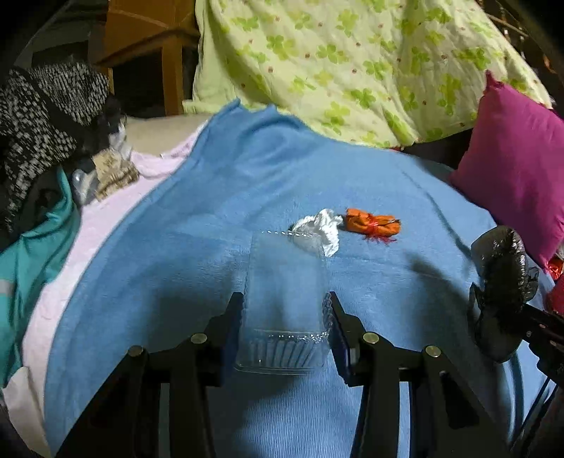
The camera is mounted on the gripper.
the blue blanket at (218, 197) depth estimate:
308 mm
nearer the camera, the point at (182, 165) or the point at (141, 253):
The point at (141, 253)
distance camera to the point at (362, 303):
194 mm
the point at (219, 192) camera range:
322 mm
